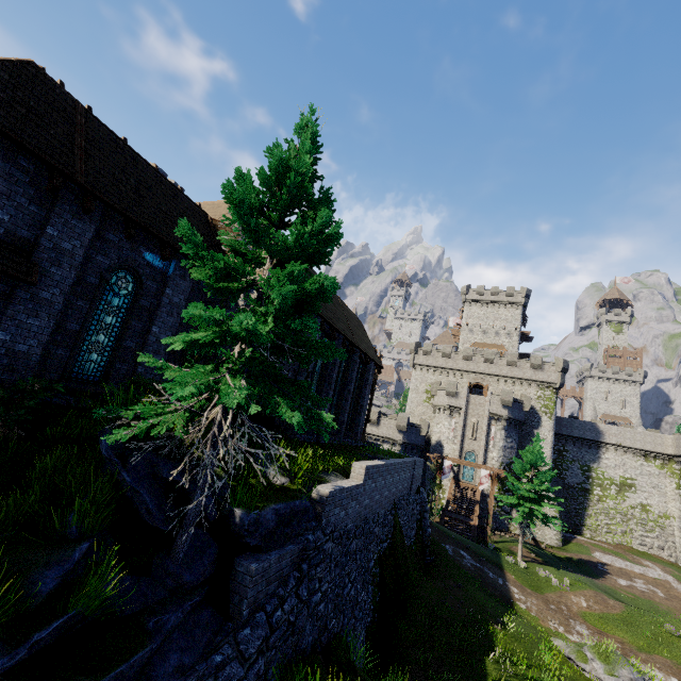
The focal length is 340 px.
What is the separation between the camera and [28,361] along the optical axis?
9008mm

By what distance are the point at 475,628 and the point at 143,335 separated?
19.6 meters

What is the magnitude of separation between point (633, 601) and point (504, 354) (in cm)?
3719

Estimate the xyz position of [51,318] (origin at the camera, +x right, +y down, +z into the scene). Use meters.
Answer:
(-7.95, -0.60, 9.38)

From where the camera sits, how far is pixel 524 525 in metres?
30.7

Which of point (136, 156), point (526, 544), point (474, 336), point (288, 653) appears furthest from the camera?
point (474, 336)

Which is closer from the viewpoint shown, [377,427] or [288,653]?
[288,653]

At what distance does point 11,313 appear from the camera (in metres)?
8.59

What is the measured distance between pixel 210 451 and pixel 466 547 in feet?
91.6

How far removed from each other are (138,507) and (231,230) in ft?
43.7

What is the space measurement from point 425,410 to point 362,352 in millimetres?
32452

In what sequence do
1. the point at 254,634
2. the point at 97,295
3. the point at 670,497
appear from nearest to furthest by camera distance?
the point at 254,634 < the point at 97,295 < the point at 670,497

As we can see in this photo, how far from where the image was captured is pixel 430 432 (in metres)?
50.5

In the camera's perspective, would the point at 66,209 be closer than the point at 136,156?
Yes

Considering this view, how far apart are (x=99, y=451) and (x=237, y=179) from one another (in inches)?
278

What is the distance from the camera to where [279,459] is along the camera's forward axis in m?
10.9

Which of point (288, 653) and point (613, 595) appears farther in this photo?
point (613, 595)

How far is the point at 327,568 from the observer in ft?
31.0

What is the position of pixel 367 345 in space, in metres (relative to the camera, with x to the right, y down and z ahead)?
(1.99, 0.35, 24.97)

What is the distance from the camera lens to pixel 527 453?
3206 centimetres

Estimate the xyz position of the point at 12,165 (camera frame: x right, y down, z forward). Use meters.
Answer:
(-8.15, -4.35, 8.45)

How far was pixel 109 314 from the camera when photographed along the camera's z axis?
11.0 metres

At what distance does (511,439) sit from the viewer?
44469mm
